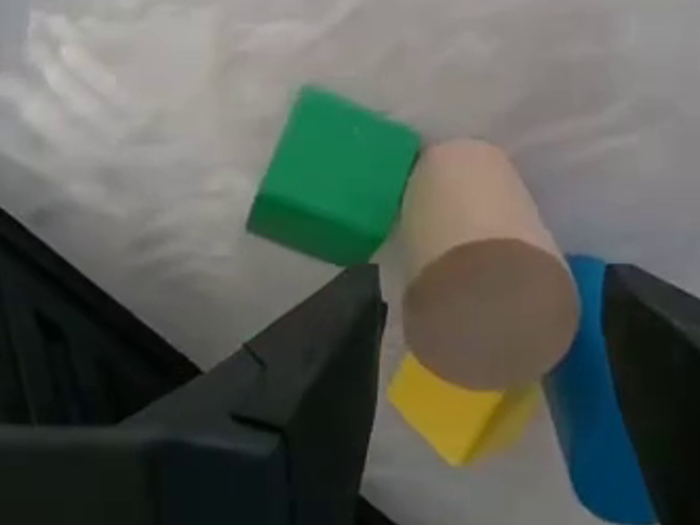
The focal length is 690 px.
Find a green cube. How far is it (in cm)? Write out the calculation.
Position in the image: (334, 182)
Edge pixels: (306, 252), (366, 111)
Size in pixels = √((366 − 306)² + (252 − 111)²) = 153 px
Physical size ≈ 3.5 cm
Depth = focal length × physical size / size in pixels = 690 × 3.5 / 153 = 15.8 cm
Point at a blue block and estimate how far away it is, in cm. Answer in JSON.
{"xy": [597, 452], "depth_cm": 12.3}
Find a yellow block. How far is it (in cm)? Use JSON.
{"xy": [471, 422], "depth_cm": 16.6}
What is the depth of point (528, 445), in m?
0.199
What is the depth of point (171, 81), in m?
0.158
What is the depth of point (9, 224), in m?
0.166
